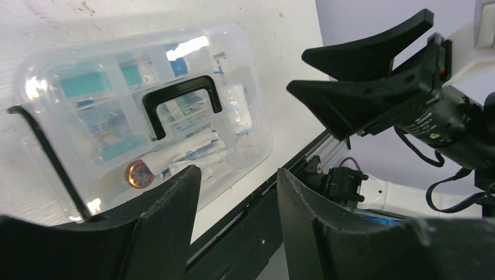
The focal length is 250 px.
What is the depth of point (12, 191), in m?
0.245
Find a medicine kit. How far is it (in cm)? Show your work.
Position in the image: (167, 73)
Edge pixels: (28, 145), (262, 107)
Size in pixels = √((262 - 28)² + (145 - 107)²) = 237 px
True size ≈ 37.3 cm
Distance = focal length × true size / size in pixels = 250 × 37.3 / 237 = 39.3 cm
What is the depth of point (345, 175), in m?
0.533
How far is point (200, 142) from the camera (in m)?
0.263
